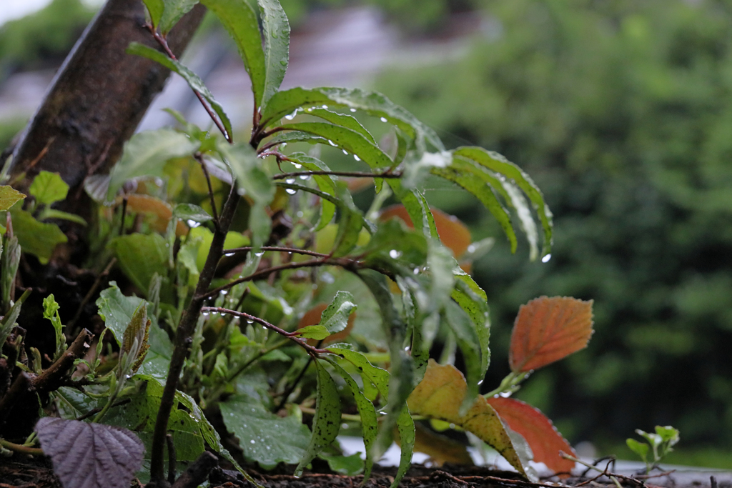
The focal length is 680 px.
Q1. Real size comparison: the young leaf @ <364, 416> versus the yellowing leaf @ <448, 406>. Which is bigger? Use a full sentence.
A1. Comparing the young leaf @ <364, 416> with the yellowing leaf @ <448, 406> by longest dimension, the larger is the yellowing leaf.

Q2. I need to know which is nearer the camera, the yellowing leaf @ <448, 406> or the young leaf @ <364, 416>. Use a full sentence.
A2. Checking the yellowing leaf @ <448, 406> against the young leaf @ <364, 416>, the one with less depth is the young leaf.

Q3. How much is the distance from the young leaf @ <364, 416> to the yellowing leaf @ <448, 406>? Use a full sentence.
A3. The distance from the young leaf @ <364, 416> to the yellowing leaf @ <448, 406> is 0.111 m.

